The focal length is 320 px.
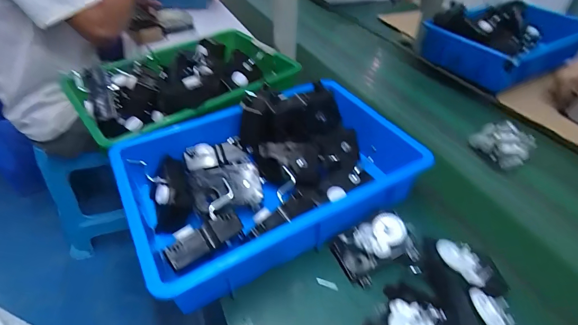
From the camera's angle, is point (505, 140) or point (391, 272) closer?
point (391, 272)

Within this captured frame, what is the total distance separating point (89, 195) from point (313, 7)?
4.590ft

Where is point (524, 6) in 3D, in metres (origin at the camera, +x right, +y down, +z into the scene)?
(0.640, -0.426, 0.874)

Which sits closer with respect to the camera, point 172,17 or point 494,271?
point 494,271

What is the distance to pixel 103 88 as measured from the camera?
1.835 feet

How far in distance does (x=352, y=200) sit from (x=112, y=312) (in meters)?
1.174

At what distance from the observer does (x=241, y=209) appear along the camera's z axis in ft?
1.568

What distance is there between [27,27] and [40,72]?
114mm

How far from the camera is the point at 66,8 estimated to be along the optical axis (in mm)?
745

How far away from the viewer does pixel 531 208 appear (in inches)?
20.43

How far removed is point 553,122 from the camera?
2.135 ft

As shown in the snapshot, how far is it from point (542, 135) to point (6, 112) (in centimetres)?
131.5

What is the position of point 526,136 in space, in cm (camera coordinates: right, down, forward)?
(46.2, -5.1, 62.4)

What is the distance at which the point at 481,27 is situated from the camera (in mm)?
867

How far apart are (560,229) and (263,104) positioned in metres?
0.488

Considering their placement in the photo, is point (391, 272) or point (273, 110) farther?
point (273, 110)

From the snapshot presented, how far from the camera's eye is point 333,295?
41.7cm

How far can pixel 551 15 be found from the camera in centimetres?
89.4

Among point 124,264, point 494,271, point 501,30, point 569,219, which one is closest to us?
point 494,271

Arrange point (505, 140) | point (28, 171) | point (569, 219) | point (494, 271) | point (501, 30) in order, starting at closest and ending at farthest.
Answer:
point (494, 271) < point (569, 219) < point (505, 140) < point (501, 30) < point (28, 171)

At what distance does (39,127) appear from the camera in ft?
2.991

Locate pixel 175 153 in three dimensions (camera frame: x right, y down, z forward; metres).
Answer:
(-0.183, -0.015, 0.519)

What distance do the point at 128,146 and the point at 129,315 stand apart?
0.950 m
